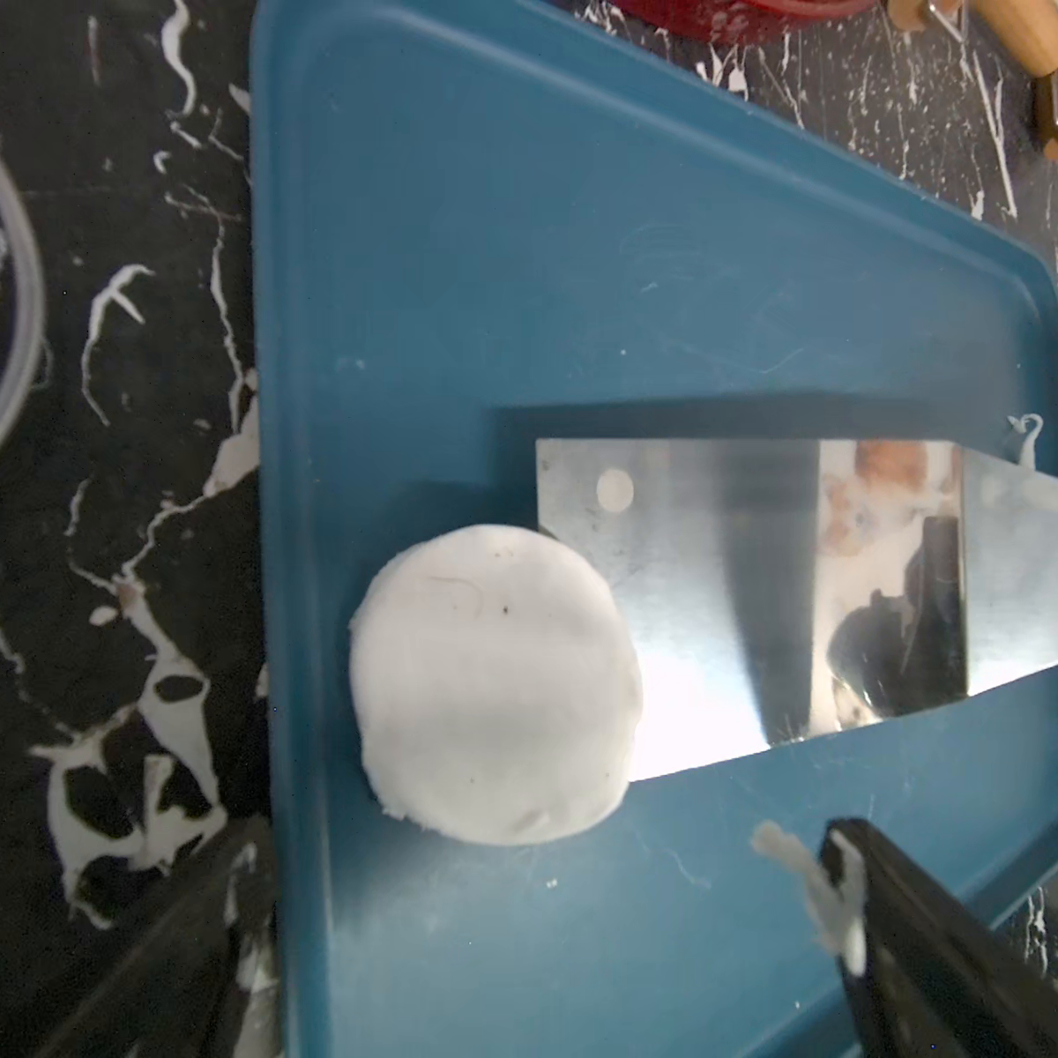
farther target (the ragged dough, the blue tray): the blue tray
width of the ragged dough in scene: 5.4 centimeters
